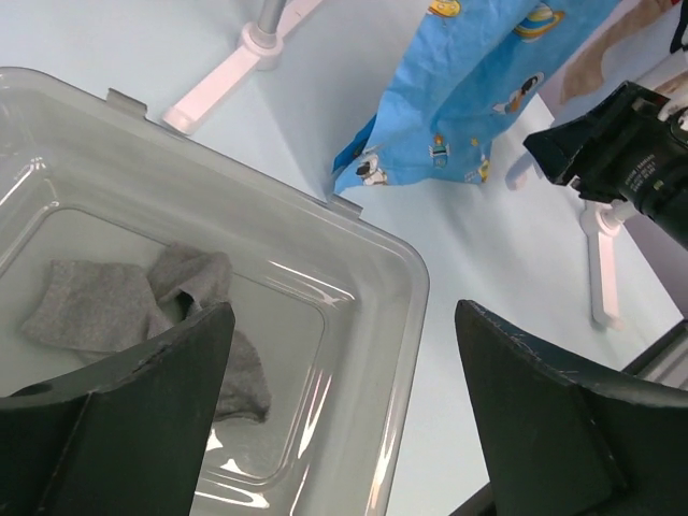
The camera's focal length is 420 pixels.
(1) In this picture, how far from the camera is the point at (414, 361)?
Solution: 14.6 inches
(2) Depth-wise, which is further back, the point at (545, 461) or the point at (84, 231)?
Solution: The point at (84, 231)
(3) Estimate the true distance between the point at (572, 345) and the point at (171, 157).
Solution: 21.6 inches
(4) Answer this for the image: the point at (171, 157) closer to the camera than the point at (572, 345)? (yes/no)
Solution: Yes
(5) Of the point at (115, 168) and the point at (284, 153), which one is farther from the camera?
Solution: The point at (284, 153)
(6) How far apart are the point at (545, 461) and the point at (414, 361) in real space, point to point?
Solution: 11.6 inches
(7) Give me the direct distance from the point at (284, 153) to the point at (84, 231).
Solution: 9.2 inches
